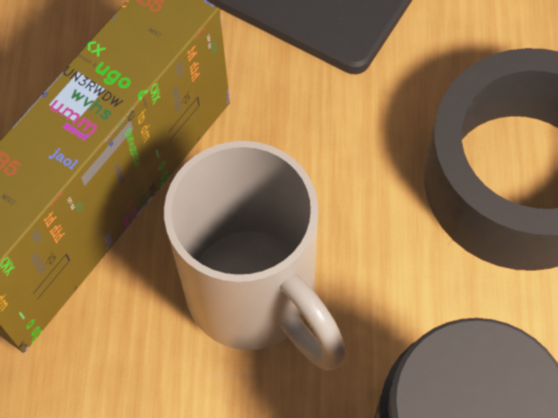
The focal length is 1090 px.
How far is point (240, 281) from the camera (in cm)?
44.6
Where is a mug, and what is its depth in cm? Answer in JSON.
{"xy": [249, 233], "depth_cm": 55.8}
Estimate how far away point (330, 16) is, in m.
0.60
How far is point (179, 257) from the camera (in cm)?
45.7
